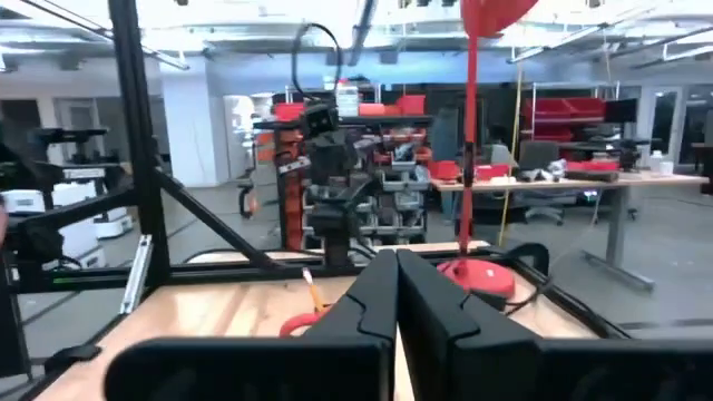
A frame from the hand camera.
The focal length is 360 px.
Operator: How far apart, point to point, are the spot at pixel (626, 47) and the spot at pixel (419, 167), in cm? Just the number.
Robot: 450
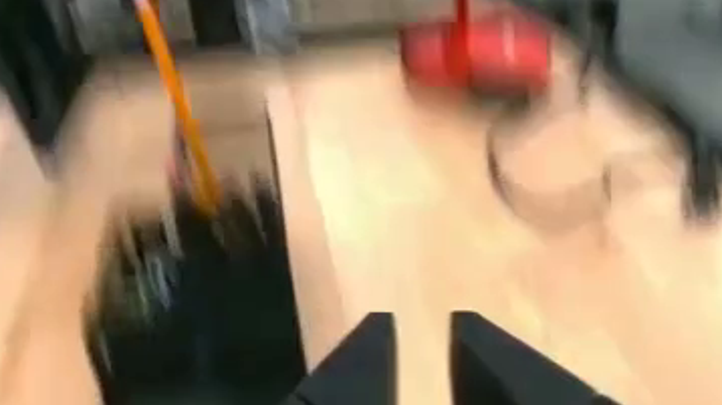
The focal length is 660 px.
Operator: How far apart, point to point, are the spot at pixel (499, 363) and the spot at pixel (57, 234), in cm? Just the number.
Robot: 44
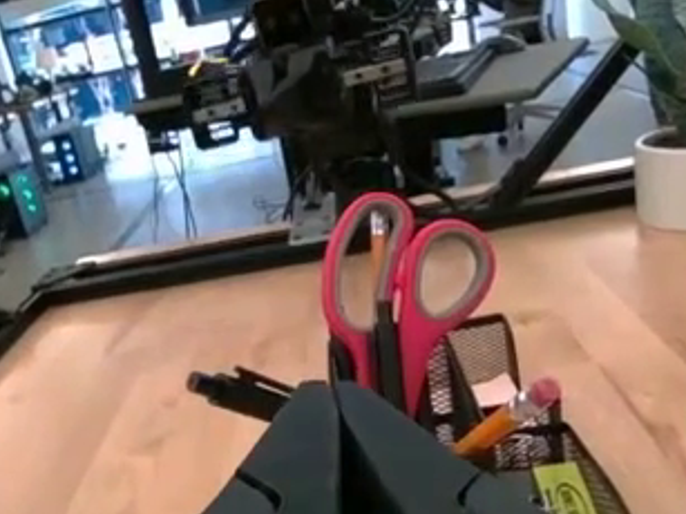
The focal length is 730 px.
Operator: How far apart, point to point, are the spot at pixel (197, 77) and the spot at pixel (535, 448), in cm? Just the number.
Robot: 39
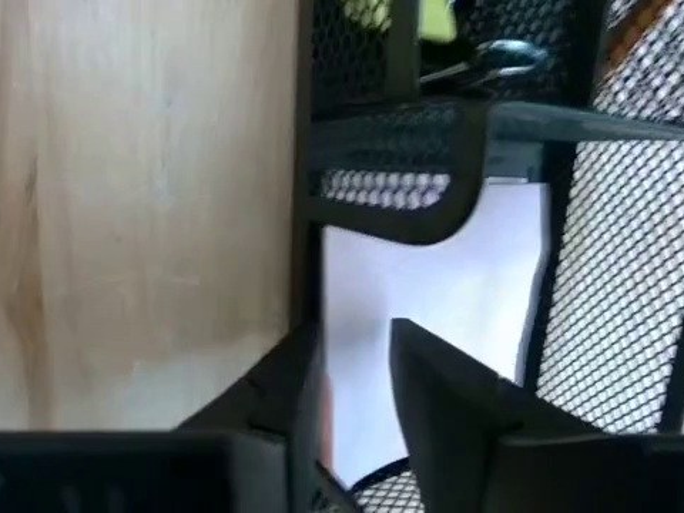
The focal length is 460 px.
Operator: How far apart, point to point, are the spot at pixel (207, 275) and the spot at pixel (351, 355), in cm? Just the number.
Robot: 4
